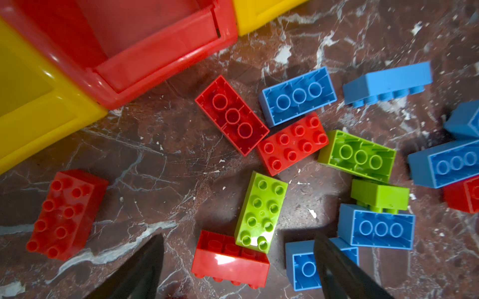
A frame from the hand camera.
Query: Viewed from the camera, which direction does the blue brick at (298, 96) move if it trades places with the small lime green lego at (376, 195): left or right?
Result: right
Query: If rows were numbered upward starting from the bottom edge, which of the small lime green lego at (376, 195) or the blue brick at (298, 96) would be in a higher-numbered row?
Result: the blue brick
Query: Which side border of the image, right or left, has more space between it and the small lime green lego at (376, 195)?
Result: left
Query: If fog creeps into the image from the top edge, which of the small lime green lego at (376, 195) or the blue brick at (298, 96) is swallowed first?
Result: the blue brick
